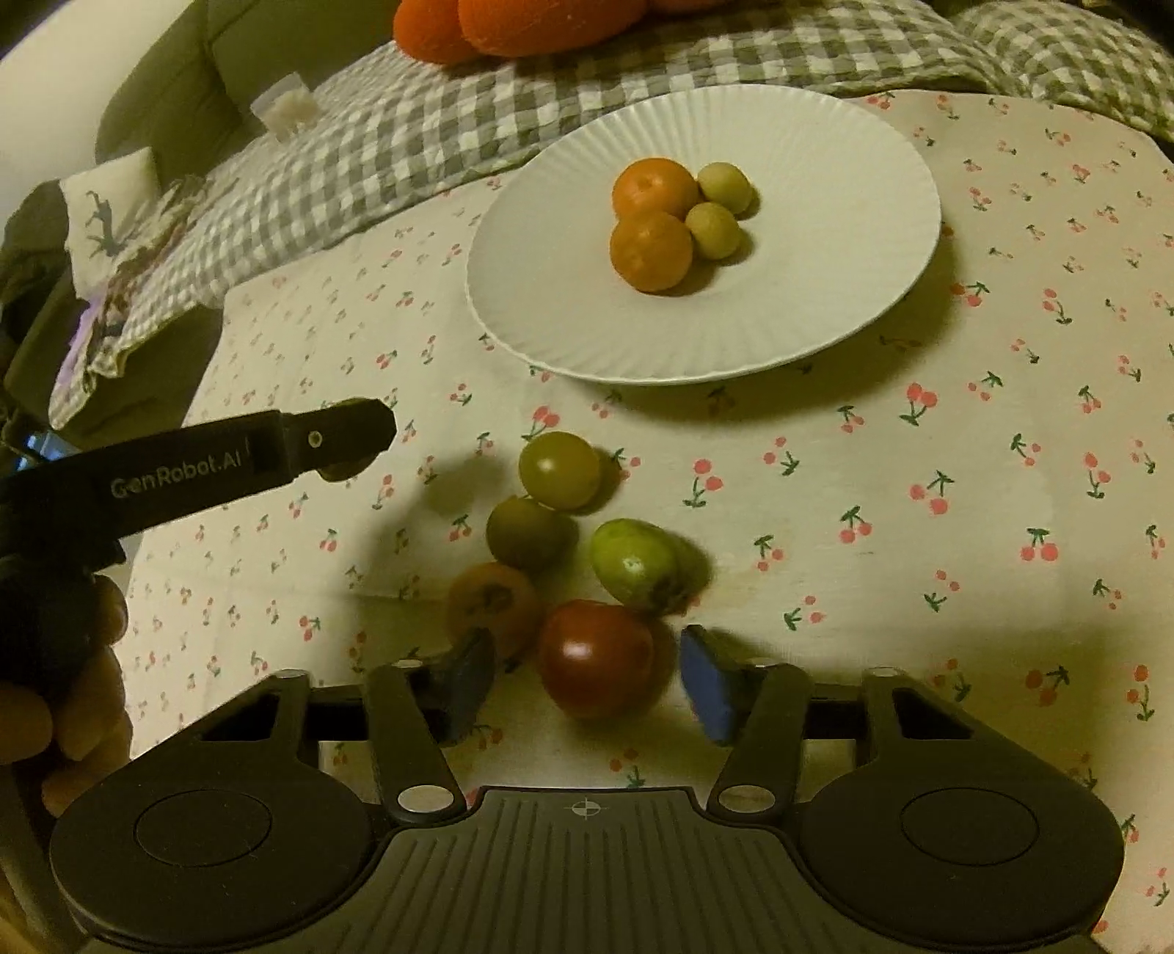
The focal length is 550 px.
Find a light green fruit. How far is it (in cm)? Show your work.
Position in the image: (635, 564)
Edges: (589, 554), (685, 576)
Size in the image = √((685 − 589)² + (576 − 554)²) = 98 px
Physical size ≈ 3.2 cm
Depth = focal length × physical size / size in the image = 550 × 3.2 / 98 = 18.0 cm
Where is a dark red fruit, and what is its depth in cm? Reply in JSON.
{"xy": [596, 656], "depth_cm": 15.6}
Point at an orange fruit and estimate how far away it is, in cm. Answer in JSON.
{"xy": [491, 606], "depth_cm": 17.9}
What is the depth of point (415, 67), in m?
0.396
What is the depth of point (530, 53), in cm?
27.5
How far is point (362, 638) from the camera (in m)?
0.226
